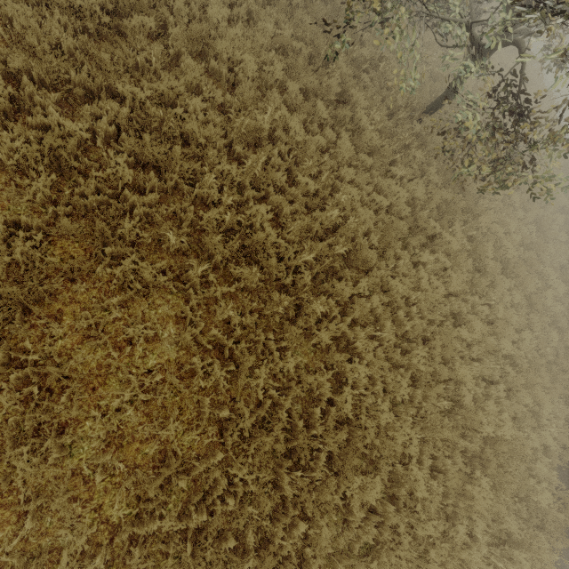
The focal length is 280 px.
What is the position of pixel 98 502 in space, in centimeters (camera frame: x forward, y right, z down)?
(365, -239, 280)

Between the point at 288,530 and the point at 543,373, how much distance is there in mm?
8914

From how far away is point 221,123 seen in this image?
5.98 meters

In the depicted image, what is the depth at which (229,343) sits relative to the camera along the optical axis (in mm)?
4680

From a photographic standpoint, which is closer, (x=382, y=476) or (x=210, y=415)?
(x=210, y=415)

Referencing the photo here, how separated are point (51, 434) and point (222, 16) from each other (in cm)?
910

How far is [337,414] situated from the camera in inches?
216

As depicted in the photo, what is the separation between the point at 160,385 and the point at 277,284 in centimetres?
279

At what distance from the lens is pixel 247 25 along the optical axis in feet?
25.0

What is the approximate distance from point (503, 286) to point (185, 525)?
10.8m

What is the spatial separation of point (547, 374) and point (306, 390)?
8177mm

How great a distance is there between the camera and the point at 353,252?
22.0 ft

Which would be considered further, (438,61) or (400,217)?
(438,61)

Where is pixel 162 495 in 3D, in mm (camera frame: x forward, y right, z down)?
(3867, -1662, 2870)

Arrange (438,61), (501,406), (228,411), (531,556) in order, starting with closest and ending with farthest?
(228,411)
(531,556)
(501,406)
(438,61)

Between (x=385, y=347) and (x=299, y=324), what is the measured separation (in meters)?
2.20

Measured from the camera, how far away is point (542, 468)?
7352mm

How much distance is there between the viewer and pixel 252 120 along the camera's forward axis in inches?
229

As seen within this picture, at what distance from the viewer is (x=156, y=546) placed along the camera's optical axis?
3.74 metres

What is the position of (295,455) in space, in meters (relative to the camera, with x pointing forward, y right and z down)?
(4.78, 0.19, 2.87)

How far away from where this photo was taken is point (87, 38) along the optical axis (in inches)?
207

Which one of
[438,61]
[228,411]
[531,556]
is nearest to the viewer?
[228,411]

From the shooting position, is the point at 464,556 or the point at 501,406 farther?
the point at 501,406
